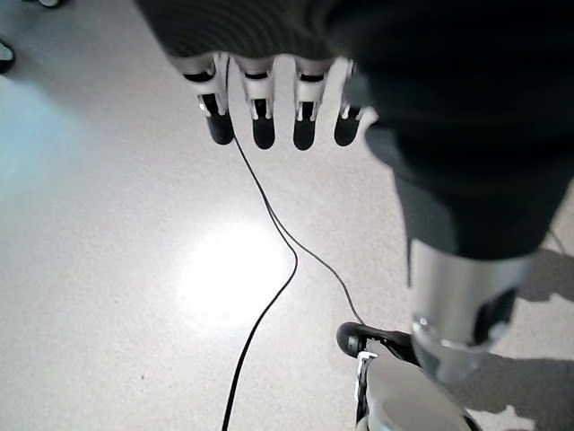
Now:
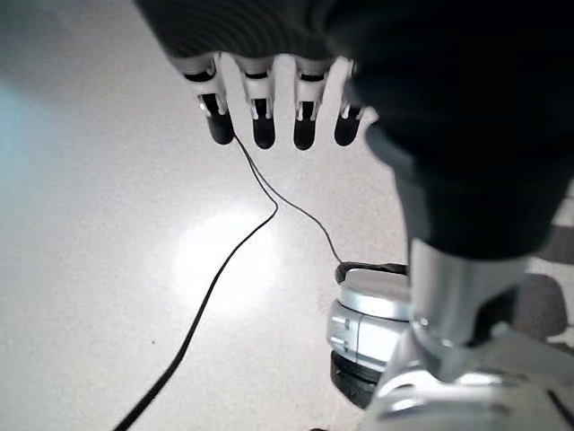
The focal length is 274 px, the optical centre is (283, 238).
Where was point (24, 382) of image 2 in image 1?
[15, 396]
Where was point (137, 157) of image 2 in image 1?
[153, 183]
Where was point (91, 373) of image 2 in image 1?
[79, 399]
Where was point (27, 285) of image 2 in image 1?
[31, 298]
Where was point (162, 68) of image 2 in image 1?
[189, 97]
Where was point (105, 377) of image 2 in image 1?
[91, 405]
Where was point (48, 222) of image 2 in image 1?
[61, 237]
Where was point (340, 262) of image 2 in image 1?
[344, 321]
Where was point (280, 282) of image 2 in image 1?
[278, 333]
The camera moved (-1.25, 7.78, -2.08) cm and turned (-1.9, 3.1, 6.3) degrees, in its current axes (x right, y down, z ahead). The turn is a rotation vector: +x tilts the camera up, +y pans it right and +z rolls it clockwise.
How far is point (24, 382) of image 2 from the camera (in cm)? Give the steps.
In image 1: (15, 396)
Lens distortion: small
Without the rotation = (15, 396) rotated by (1.9, -3.1, -6.3) degrees = (10, 422)
Parallax in y = 422 - 382 = 40 px
Pixels from centre = 422 - 238 = 184 px
Depth = (focal length × move down - pixels from centre × move ahead) / parallax = (274 × 7.78 - 184 × (-2.08)) / 40 = (2131.72 - (-382.72)) / 40 = 2514.44 / 40 = 62.9 cm
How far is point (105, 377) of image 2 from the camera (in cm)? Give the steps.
In image 1: (91, 405)
Lens distortion: small
Without the rotation = (91, 405) rotated by (1.9, -3.1, -6.3) degrees = (92, 420)
Parallax in y = 420 - 377 = 43 px
Pixels from centre = 420 - 238 = 182 px
Depth = (focal length × move down - pixels from centre × move ahead) / parallax = (274 × 7.78 - 182 × (-2.08)) / 43 = (2131.72 - (-378.56)) / 43 = 2510.28 / 43 = 58.4 cm
